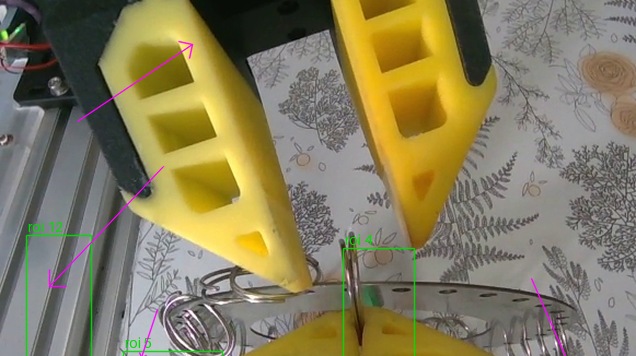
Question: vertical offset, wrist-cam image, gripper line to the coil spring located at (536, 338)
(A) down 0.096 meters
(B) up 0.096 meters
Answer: (A)

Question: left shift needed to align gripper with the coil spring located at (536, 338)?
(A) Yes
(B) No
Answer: (B)

